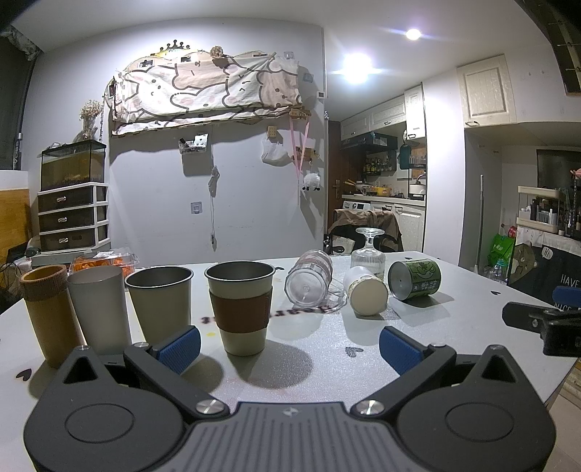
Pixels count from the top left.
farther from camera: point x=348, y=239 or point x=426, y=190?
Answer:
point x=426, y=190
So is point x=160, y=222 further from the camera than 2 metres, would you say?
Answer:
No
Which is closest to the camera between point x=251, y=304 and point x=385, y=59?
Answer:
point x=251, y=304
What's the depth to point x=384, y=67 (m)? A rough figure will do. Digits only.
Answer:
1.6
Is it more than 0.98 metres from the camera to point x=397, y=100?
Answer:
Yes
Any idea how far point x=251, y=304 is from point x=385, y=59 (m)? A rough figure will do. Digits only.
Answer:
2.1
